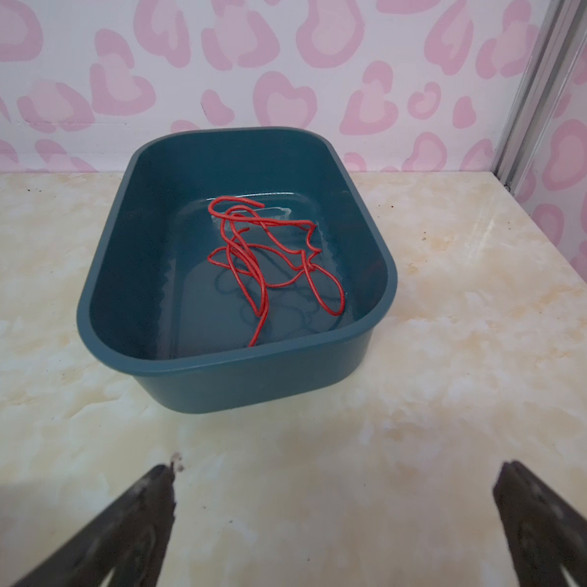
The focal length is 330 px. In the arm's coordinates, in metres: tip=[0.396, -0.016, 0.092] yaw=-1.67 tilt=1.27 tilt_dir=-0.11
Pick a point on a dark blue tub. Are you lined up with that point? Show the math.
Dark blue tub: at (167, 321)
Where the gripper would land if it went straight down: (327, 550)
Gap right in the image: about -0.114 m
Gap up in the image: about 0.122 m
Image right, in the arm's axes = (cos(yaw), sin(yaw)) = (cos(-1.67), sin(-1.67)) = (-0.099, -0.995)
Image up, in the arm's axes = (-sin(yaw), cos(yaw)) = (0.995, -0.099)
Move = gap right * image right + gap up * image up = -0.114 * (-0.099, -0.995) + 0.122 * (0.995, -0.099) = (0.133, 0.101) m
Goal = tip + move = (0.396, -0.016) + (0.133, 0.101) = (0.529, 0.085) m
Length of the move = sqrt(0.133^2 + 0.101^2) = 0.167 m
Lined up (within 0.02 m)? 0.167 >= 0.02, so no
